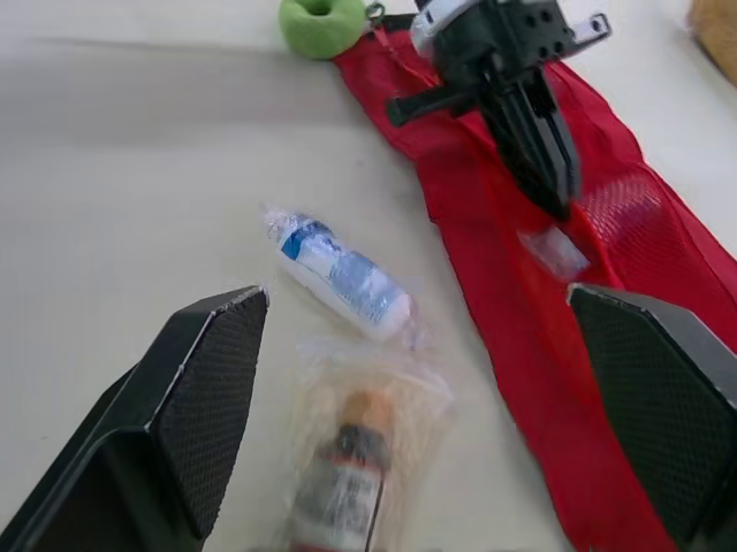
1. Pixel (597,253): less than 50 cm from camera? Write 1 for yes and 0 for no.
1
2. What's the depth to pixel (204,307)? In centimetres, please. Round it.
8 cm
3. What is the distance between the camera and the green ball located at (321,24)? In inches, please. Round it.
11 in
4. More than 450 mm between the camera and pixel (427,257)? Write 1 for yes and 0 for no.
0
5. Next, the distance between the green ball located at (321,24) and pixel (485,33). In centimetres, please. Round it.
12 cm
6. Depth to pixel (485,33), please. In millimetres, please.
208 mm
